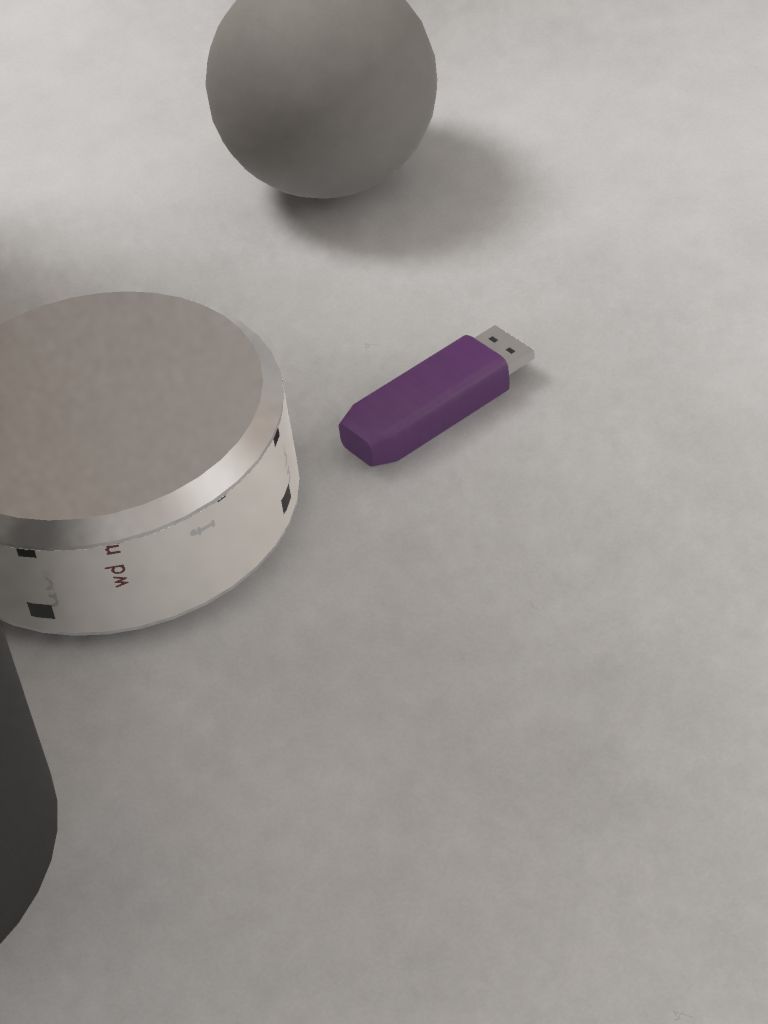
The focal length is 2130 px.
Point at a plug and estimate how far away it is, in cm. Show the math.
Pixel: (432, 396)
Opposite edges: (417, 364), (455, 423)
Span in the image = √((455 − 417)² + (423 − 364)²) = 70 px
Actual span ≈ 1.7 cm
Distance from the camera = focal length × actual span / span in the image = 2130 × 1.7 / 70 = 51.7 cm
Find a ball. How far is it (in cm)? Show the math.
Pixel: (321, 91)
Opposite edges: (208, 99), (435, 99)
Span in the image = 435 − 208 = 227 px
Actual span ≈ 5.9 cm
Distance from the camera = focal length × actual span / span in the image = 2130 × 5.9 / 227 = 55.4 cm
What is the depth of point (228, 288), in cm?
55.4
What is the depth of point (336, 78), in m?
0.535
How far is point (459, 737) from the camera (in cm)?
43.6
